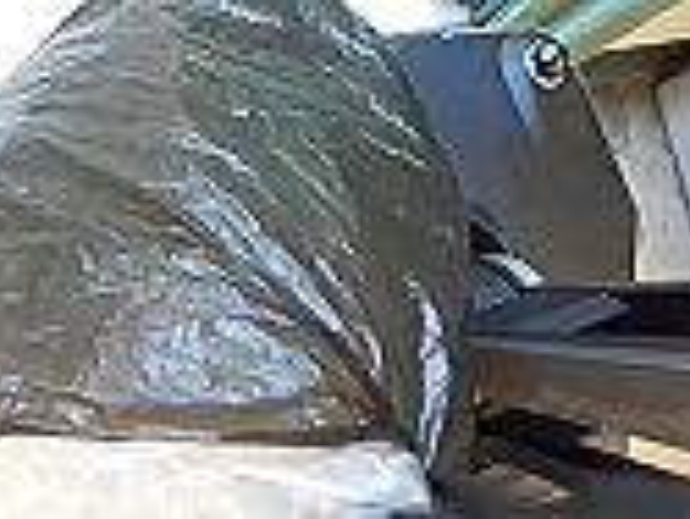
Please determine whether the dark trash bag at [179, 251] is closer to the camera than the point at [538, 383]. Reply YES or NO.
YES
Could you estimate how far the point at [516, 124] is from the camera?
0.566 meters.
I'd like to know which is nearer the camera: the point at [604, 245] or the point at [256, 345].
It's the point at [256, 345].
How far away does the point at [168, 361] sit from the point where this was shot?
0.114 meters.
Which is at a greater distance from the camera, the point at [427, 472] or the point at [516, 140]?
Looks like the point at [516, 140].
